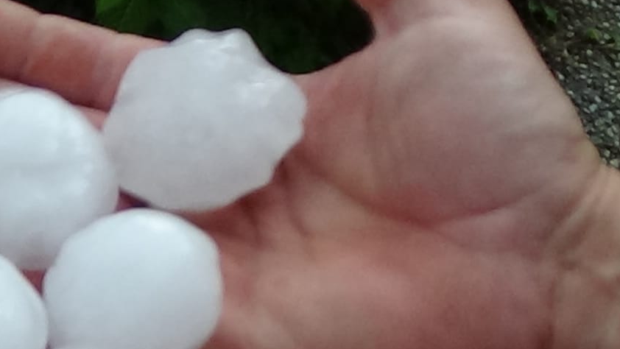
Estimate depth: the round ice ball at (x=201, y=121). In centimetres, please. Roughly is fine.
roughly 41 centimetres
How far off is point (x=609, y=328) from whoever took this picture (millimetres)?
roughly 418 millimetres
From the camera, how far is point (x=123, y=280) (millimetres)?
roughly 387 millimetres
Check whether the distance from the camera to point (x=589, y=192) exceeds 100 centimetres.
no
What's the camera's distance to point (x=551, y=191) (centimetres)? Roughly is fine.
roughly 41 centimetres
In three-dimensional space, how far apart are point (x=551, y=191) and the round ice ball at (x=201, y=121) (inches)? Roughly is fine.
roughly 3 inches
